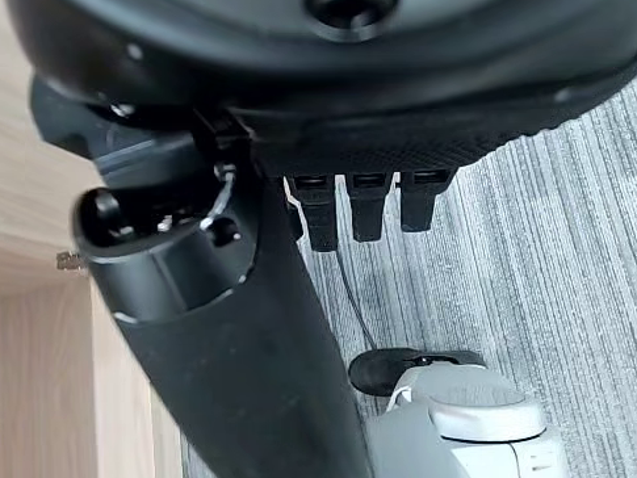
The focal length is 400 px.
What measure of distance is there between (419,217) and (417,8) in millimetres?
104

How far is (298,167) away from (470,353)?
53.9cm

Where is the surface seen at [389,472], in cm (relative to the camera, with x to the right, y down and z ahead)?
(2.9, 9.5, 15.5)

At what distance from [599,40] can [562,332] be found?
57.4 cm

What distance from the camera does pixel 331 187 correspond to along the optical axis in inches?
4.80

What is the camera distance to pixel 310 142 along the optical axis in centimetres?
6.6

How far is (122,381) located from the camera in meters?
0.59

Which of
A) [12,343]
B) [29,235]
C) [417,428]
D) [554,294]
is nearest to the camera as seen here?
[417,428]

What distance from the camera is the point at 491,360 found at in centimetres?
53.7

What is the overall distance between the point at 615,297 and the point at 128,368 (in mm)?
695

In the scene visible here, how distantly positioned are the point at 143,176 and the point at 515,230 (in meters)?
0.59

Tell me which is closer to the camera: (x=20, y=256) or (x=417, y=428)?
(x=417, y=428)

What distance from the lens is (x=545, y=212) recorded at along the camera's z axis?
56.1 cm

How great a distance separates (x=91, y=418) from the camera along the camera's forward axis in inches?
23.39

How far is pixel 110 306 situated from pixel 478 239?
577mm

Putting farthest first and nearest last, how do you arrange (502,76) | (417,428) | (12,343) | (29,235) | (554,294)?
(12,343), (554,294), (29,235), (417,428), (502,76)

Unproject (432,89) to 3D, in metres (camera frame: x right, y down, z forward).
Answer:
(0.015, -0.019, 0.052)

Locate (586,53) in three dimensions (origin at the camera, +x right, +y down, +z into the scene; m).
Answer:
(0.034, -0.023, 0.052)

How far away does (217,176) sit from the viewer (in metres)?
0.06

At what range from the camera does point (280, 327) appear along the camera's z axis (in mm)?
66

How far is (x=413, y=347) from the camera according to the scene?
22.32 inches

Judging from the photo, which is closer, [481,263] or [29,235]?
[29,235]

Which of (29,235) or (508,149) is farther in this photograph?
(508,149)
